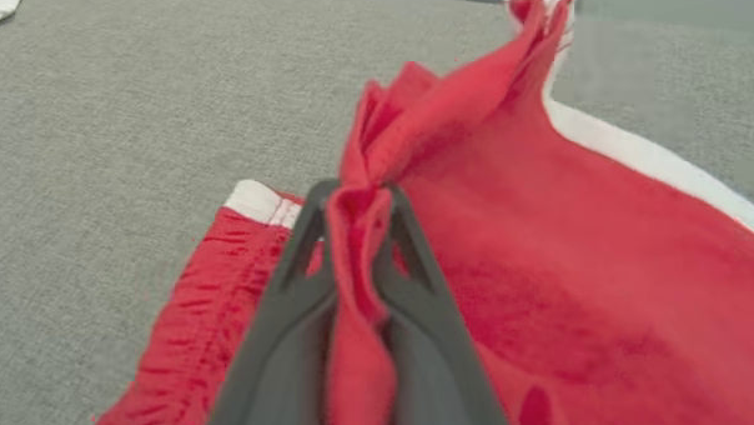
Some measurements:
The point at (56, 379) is 0.0 cm above the table.
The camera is 17.8 cm above the table.
